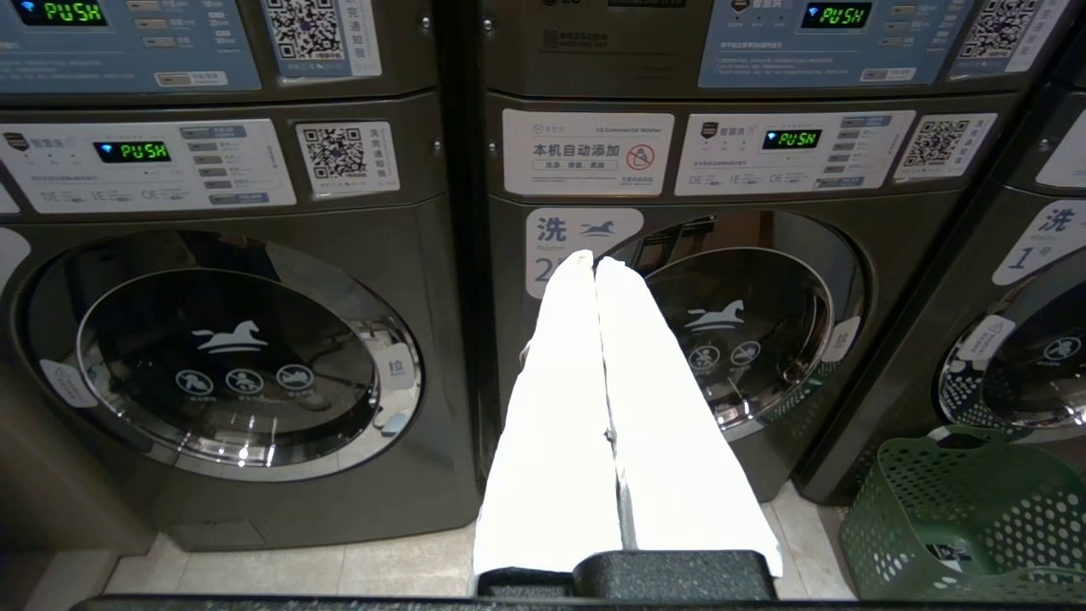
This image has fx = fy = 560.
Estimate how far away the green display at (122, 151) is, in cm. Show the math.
Actual size: about 7.3 cm
Endpoints: (98, 152), (168, 151)
Size in pixels = sqrt((168 - 98)^2 + (152 - 151)^2) = 70 px
Depth = focal length * actual size / size in pixels = 560 * 7.3 / 70 = 58.4 cm
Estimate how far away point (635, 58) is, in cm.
58.2
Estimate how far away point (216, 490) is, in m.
1.072
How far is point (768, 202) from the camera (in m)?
0.726
